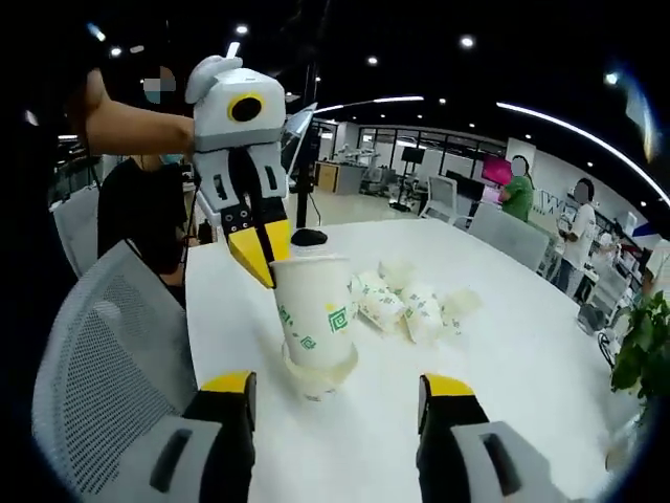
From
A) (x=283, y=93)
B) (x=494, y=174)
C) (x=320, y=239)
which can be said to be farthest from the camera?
(x=494, y=174)

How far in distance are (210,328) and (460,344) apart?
1.392 ft

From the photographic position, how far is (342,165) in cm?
463.5

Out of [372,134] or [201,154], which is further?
[372,134]

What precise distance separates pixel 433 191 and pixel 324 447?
2.38m

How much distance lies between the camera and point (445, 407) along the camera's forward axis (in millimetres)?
69

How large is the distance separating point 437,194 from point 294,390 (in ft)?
7.59

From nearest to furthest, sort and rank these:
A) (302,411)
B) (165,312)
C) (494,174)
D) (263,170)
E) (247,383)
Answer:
(247,383) → (263,170) → (302,411) → (165,312) → (494,174)

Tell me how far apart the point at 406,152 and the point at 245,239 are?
4720mm

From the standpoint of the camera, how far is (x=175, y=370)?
0.740 feet

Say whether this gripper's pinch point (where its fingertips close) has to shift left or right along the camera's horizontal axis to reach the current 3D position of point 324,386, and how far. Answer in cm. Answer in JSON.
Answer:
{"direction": "left", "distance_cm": 2.2}

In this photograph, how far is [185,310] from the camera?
1.060ft

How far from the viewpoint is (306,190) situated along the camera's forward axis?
2.462ft

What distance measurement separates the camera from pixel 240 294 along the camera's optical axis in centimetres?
38.1

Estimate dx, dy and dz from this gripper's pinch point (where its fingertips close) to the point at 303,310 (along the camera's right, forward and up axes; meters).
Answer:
(-0.035, 0.028, 0.025)

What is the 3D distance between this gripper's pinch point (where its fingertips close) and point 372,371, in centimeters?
17.9

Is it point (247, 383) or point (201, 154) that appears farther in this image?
point (201, 154)

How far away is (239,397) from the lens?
0.253ft

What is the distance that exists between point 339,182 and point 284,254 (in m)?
4.99

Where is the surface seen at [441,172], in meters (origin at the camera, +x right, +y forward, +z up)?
(2.773, 4.910, 2.527)

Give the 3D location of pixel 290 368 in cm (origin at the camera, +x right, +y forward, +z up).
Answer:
(-4.0, 18.1, -8.9)

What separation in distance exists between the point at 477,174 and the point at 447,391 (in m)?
5.96

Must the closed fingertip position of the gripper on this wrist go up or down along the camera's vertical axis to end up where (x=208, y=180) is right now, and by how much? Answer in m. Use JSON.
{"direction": "up", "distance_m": 0.127}

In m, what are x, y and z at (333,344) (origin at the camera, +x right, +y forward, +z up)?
(-0.002, 0.165, -0.059)

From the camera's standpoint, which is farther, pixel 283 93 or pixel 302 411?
pixel 302 411

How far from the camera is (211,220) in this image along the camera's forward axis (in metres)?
0.15

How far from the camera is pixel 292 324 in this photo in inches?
6.39
